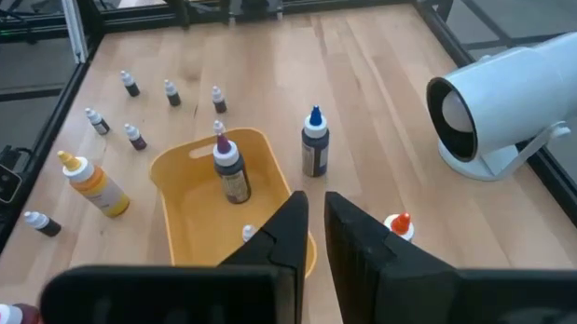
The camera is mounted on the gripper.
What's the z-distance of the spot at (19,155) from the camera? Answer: Estimated at 44.6 cm.
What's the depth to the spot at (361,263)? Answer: 7.1 cm, roughly.
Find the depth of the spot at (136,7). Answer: It's roughly 69.8 cm from the lens.
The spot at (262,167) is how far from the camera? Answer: I'd estimate 41.0 cm.
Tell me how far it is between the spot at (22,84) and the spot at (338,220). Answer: Somewhere around 275.2 cm.
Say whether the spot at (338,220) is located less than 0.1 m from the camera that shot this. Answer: Yep.
